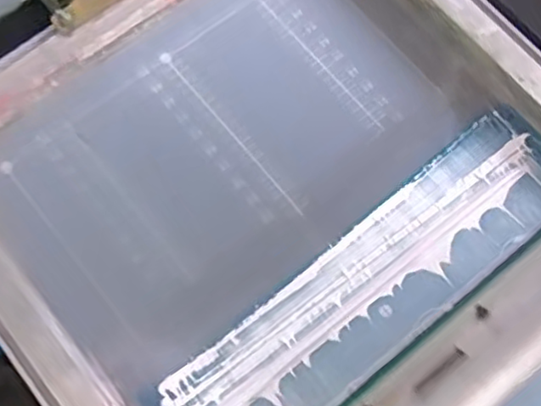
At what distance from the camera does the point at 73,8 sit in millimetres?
646

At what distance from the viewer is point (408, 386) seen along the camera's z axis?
43.0 cm

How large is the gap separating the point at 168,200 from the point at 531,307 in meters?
0.312

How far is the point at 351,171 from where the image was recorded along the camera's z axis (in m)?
0.555

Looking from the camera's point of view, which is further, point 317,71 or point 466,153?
point 317,71

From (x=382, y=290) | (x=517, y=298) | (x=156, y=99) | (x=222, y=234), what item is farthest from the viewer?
(x=156, y=99)

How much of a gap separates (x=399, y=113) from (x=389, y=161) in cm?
4.6

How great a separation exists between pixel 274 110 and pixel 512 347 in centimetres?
30.0

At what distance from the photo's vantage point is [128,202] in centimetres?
59.3

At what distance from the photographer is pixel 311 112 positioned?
584 millimetres

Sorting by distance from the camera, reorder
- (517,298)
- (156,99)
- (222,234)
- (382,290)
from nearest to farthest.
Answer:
(517,298) → (382,290) → (222,234) → (156,99)

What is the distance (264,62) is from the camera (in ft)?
2.004

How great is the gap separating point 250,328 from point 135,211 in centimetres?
13.9

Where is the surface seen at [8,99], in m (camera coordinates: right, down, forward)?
(-0.205, -0.082, 0.637)

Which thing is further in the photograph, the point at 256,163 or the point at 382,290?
the point at 256,163

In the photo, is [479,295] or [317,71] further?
[317,71]

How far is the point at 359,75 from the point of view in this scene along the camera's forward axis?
0.589 m

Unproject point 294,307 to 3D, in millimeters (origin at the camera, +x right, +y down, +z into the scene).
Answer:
(21, 82, 528)

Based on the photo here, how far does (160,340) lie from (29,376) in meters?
0.090

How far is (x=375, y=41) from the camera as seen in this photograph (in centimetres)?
59.9

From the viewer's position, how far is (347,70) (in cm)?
59.3

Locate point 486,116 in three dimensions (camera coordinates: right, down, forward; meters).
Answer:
(0.181, -0.074, 0.539)

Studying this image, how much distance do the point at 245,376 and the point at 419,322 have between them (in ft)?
0.454
